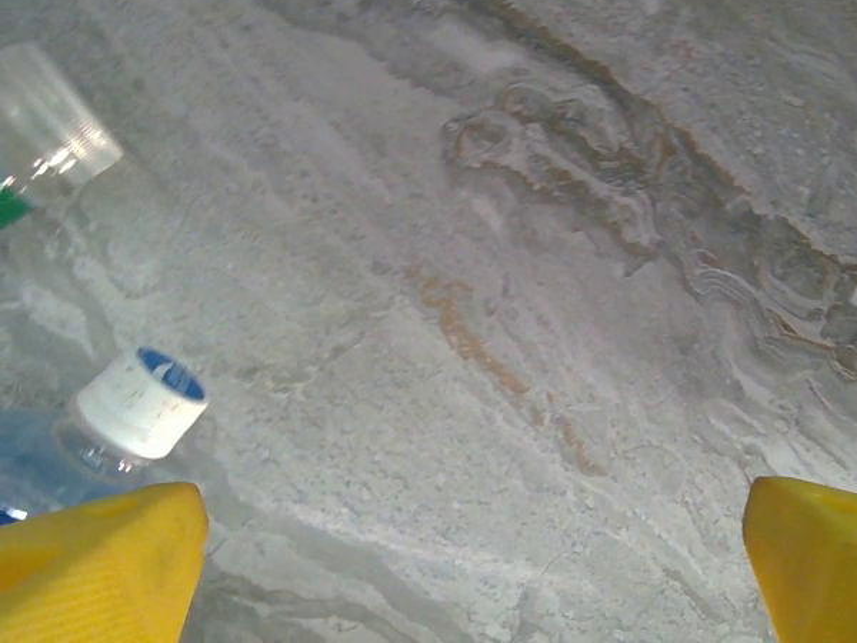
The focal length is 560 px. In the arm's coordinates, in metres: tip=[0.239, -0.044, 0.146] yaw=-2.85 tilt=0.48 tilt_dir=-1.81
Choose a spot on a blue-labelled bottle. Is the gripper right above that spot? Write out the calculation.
Blue-labelled bottle: pixel (123, 416)
Spot straight below the gripper: (386, 377)
Gap right in the picture ≈ -0.080 m
Gap up in the picture ≈ 0.000 m
Picture right, in the arm's axes = (cos(yaw), sin(yaw)) = (cos(-2.85), sin(-2.85)) = (-0.958, -0.287)
Picture up, in the arm's axes = (-sin(yaw), cos(yaw)) = (0.287, -0.958)
Move = gap right * picture right + gap up * picture up = -0.080 * (-0.958, -0.287) + 0.000 * (0.287, -0.958) = (0.077, 0.023) m
Goal = tip + move = (0.239, -0.044) + (0.077, 0.023) = (0.316, -0.021) m
Distance to move = sqrt(0.077^2 + 0.023^2) = 0.080 m
Lined up (within 0.02 m)? 0.080 >= 0.02, so no
